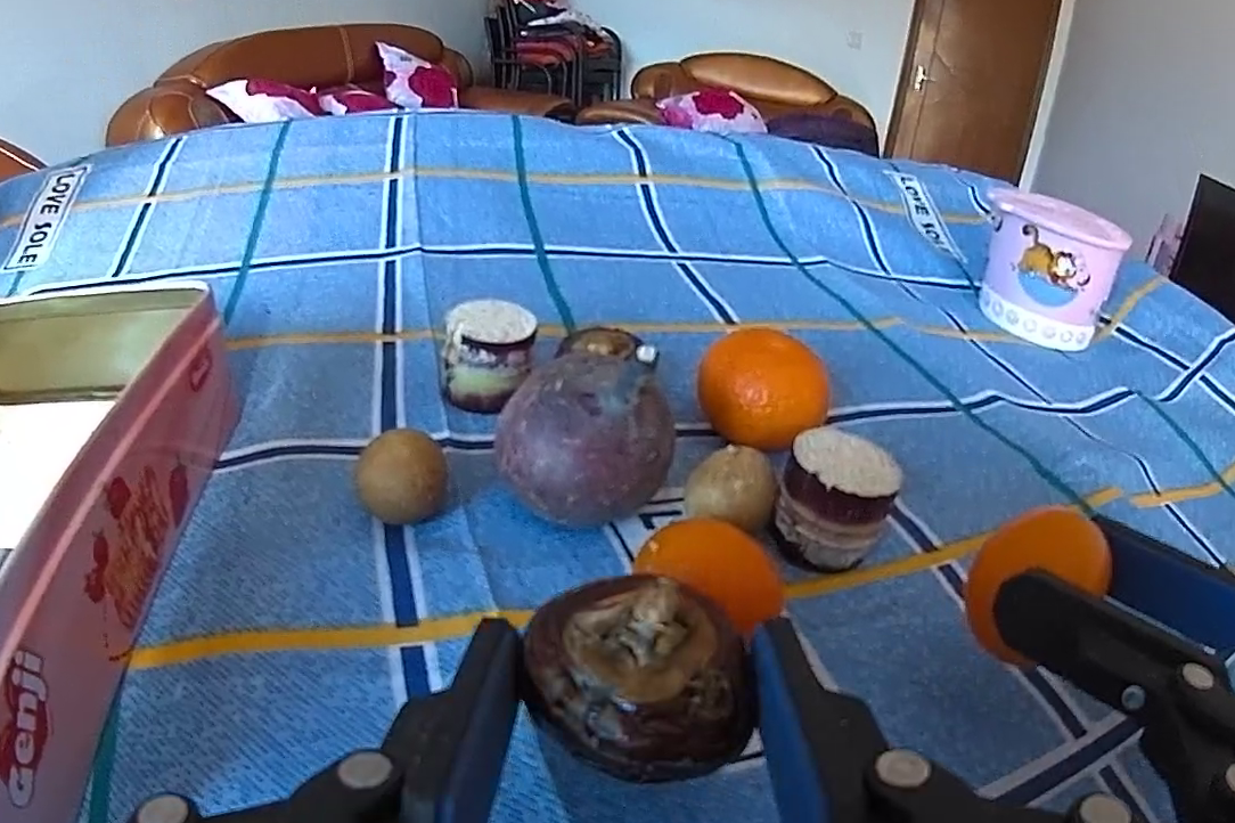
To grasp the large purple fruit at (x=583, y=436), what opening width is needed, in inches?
around 1.9 inches

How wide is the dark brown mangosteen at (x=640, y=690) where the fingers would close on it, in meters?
around 0.036 meters

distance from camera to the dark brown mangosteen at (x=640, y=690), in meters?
around 0.102 meters

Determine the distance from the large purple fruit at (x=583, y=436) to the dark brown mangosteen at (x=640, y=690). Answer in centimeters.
around 8.3 centimeters

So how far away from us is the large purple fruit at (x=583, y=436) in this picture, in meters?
around 0.174 meters

